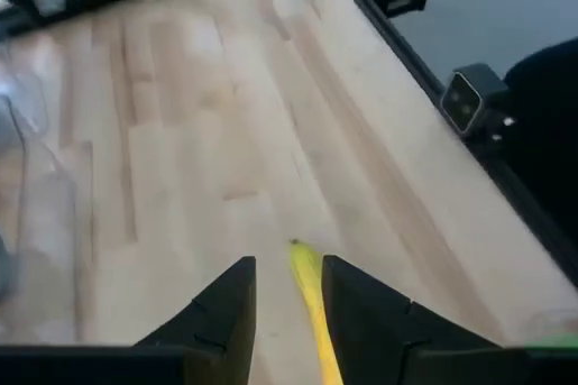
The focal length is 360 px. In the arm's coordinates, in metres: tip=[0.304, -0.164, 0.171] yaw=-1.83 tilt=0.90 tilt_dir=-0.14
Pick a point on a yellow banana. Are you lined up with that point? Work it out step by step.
Yellow banana: at (305, 259)
Where the gripper would land, going straight down: (312, 360)
Error right in the image ≈ 0.001 m
Error up in the image ≈ 0.069 m
Image right, in the arm's axes = (cos(yaw), sin(yaw)) = (cos(-1.83), sin(-1.83)) = (-0.256, -0.967)
Image up, in the arm's axes = (-sin(yaw), cos(yaw)) = (0.967, -0.256)
Move = error right * image right + error up * image up = 0.001 * (-0.256, -0.967) + 0.069 * (0.967, -0.256) = (0.066, -0.019) m
New position = tip + move = (0.304, -0.164) + (0.066, -0.019) = (0.370, -0.183) m
Length of the move = sqrt(0.066^2 + (-0.019)^2) = 0.069 m
Lined up (within 0.02 m)? 0.069 >= 0.02, so no
